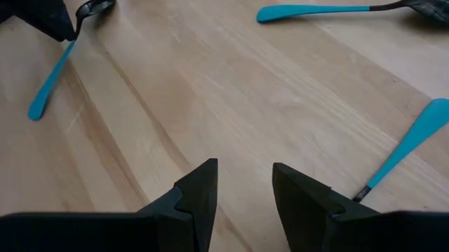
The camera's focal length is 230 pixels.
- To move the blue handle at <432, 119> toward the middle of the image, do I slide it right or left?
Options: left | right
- left
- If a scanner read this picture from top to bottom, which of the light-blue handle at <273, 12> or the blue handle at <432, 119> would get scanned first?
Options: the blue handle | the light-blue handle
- the light-blue handle
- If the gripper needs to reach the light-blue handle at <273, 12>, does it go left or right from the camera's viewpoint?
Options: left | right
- right
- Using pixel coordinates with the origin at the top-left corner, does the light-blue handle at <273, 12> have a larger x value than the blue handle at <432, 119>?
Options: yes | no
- no
